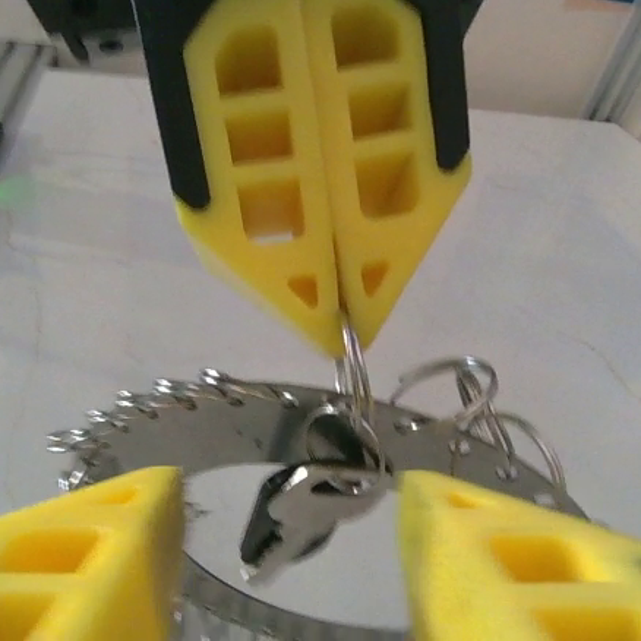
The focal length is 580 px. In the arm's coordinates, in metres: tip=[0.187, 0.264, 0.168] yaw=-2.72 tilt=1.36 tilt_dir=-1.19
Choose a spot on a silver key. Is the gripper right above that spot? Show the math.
Silver key: at (300, 510)
Going straight down, the gripper lands: below the picture
Error right in the picture ~ 0.006 m
Error up in the picture ~ 0.011 m
Picture right, in the arm's axes = (cos(yaw), sin(yaw)) = (cos(-2.72), sin(-2.72)) = (-0.912, -0.409)
Picture up, in the arm's axes = (-sin(yaw), cos(yaw)) = (0.409, -0.912)
Move = error right * picture right + error up * picture up = 0.006 * (-0.912, -0.409) + 0.011 * (0.409, -0.912) = (-0.001, -0.012) m
New position = tip + move = (0.187, 0.264) + (-0.001, -0.012) = (0.186, 0.252) m
Length of the move = sqrt((-0.001)**2 + (-0.012)**2) = 0.012 m
Lined up (within 0.02 m)? 0.012 < 0.02, so yes
